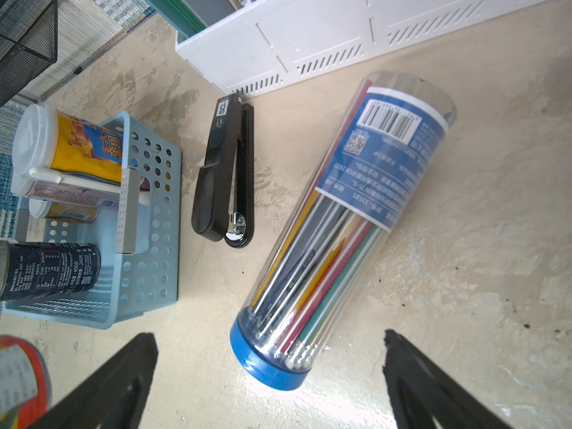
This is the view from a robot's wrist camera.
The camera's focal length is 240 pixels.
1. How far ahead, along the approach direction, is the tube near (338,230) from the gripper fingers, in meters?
0.077 meters
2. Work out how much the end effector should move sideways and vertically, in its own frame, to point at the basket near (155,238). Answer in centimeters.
13.2 centimeters to the left and 6.0 centimeters down
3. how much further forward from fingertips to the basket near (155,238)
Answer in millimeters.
172 millimeters
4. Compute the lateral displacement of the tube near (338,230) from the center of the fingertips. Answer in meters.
0.045 meters to the right
